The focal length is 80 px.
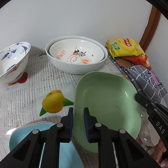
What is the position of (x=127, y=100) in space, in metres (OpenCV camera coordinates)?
(0.102, 0.037, 0.165)

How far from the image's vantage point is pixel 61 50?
27.5cm

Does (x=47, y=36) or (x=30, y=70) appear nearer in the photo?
(x=30, y=70)

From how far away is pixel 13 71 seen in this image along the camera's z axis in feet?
0.442

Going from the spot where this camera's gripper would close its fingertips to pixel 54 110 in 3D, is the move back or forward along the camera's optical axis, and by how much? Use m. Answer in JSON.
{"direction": "forward", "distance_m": 0.038}

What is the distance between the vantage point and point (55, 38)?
0.892 feet

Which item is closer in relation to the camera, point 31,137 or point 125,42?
point 31,137

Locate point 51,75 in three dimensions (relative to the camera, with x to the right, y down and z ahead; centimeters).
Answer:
(-9.8, -2.7, 22.7)

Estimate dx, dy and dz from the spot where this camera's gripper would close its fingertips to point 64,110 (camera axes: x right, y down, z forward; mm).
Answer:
(-37, 16, 47)

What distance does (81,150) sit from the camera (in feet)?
0.410

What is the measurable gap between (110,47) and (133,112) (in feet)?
0.971

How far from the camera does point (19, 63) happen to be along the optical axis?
143 mm

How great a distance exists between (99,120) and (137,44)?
0.383 m

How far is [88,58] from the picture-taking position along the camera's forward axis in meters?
0.287

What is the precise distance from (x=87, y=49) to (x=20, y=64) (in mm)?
243

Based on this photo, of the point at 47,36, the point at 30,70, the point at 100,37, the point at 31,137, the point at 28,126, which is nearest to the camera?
the point at 31,137

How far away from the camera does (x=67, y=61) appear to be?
0.853ft

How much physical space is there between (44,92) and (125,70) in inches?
11.43

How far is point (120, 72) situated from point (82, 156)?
312 mm

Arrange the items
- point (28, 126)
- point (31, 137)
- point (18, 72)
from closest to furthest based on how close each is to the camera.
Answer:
point (31, 137), point (28, 126), point (18, 72)

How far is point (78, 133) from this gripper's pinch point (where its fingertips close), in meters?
0.037

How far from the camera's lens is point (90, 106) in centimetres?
14.4

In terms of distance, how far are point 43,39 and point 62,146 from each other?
0.352 m

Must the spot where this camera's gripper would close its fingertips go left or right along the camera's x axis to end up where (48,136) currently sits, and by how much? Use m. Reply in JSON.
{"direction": "left", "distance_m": 0.021}

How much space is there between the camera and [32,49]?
26.1cm

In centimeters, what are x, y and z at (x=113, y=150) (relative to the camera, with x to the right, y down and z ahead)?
(2.3, 4.9, 4.1)

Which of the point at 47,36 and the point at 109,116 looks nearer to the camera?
the point at 109,116
